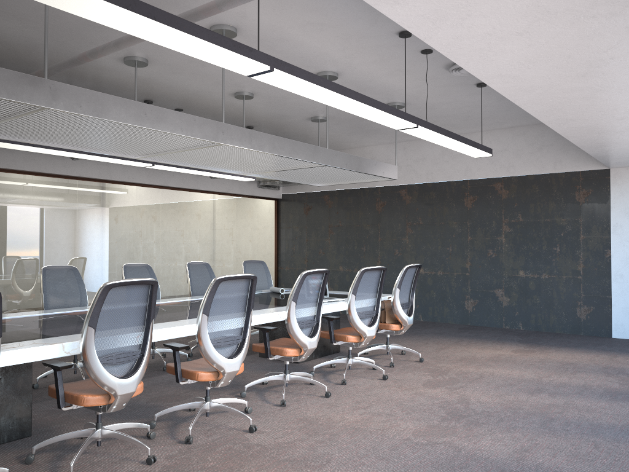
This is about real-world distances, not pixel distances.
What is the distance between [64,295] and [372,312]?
3212 mm

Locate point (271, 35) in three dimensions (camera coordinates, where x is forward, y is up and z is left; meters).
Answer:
(5.15, 1.89, 0.41)

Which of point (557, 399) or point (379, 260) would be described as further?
point (379, 260)

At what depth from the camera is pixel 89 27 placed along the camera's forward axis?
495 cm

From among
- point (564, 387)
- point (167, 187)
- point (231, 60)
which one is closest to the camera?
point (231, 60)

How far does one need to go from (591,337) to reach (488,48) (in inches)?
252

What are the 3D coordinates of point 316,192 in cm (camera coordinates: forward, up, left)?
(1155, 92, -5)

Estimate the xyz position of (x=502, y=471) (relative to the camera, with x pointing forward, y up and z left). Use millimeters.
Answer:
(3296, -1422, -1139)

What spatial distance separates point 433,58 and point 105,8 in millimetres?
4034

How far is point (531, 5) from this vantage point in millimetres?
2673

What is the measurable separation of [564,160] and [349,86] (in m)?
4.02

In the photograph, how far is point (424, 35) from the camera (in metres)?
3.05

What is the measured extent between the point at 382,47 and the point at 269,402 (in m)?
3.57

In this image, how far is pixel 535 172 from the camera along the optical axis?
886cm

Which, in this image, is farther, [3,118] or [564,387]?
[564,387]

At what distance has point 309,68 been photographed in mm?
6086

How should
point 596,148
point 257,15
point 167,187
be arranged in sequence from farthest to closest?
point 167,187 > point 596,148 > point 257,15

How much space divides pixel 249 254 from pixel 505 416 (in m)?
7.74

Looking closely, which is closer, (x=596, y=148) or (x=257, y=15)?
(x=257, y=15)

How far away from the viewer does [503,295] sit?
9148 mm

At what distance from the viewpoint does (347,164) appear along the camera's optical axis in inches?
259

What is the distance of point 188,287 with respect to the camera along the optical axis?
23.0 ft

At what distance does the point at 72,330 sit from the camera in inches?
156
